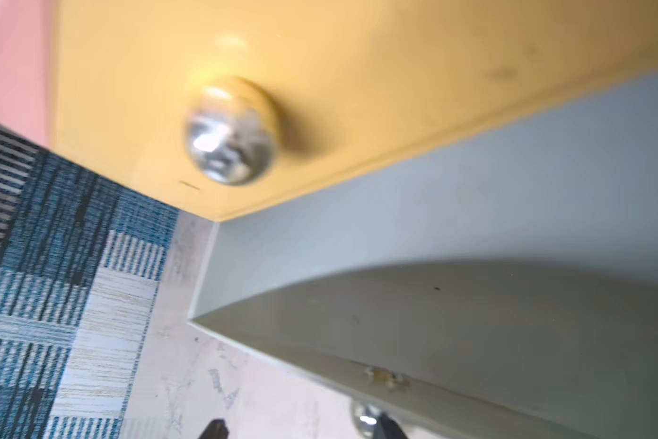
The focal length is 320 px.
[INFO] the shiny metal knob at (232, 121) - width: 2 cm.
